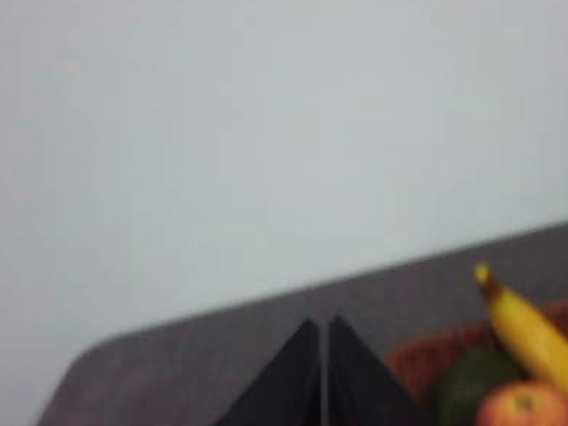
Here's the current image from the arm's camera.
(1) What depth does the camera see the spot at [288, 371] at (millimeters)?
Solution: 101
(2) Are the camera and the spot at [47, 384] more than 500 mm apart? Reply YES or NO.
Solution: YES
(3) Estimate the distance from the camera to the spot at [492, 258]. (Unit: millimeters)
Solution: 748
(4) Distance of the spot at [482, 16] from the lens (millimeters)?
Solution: 709
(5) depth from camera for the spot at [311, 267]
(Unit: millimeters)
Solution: 793
